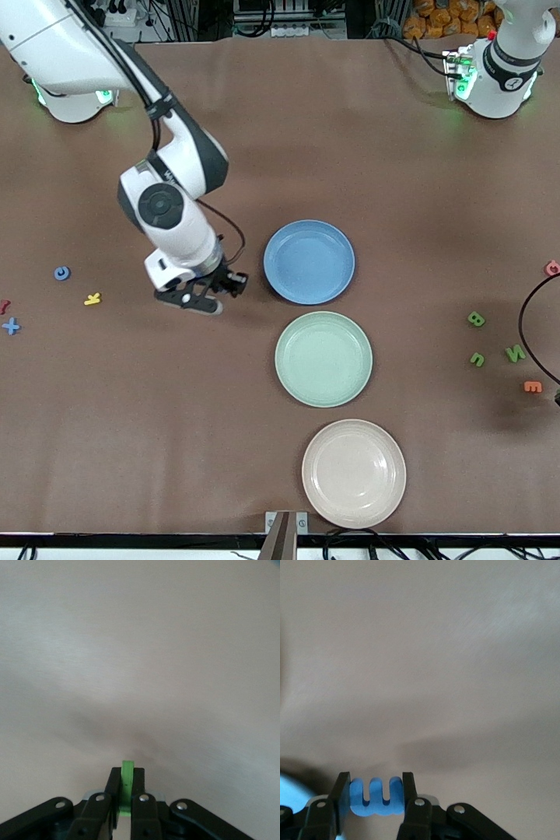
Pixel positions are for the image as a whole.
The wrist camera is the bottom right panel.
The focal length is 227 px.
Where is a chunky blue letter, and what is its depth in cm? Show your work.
Pixel: (375, 798)
Edges: (375, 778), (377, 814)
Size in the image = √((377 − 375)² + (814 − 778)²) = 36 px
Physical size ≈ 2.2 cm
Distance = focal length × physical size ÷ size in the image = 227 × 2.2 ÷ 36 = 13.9 cm
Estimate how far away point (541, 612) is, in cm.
18.5
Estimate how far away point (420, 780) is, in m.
0.217
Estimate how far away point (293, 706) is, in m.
0.225
